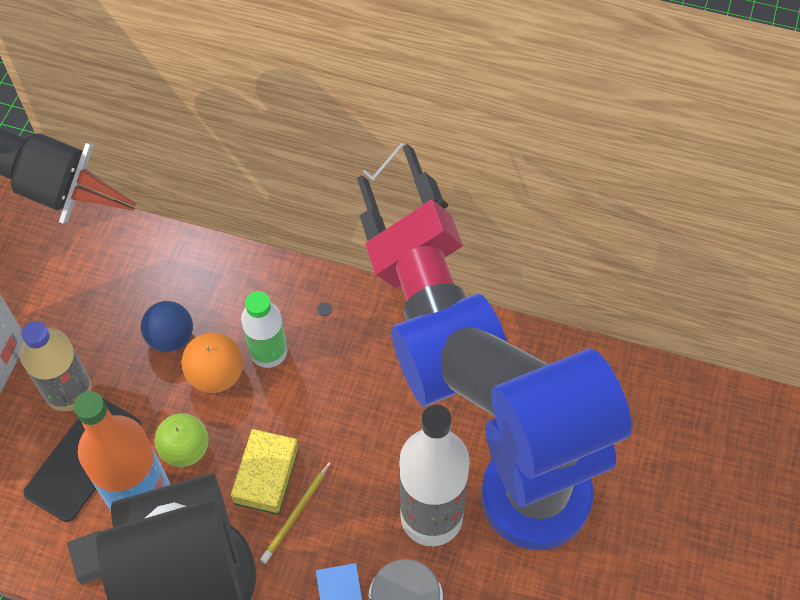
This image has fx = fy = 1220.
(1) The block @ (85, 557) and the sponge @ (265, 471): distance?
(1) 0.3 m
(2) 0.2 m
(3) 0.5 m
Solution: 2
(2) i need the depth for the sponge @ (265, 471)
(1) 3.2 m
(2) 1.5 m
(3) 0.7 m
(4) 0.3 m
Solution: 2
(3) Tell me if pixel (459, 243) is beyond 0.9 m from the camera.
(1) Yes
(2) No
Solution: 1
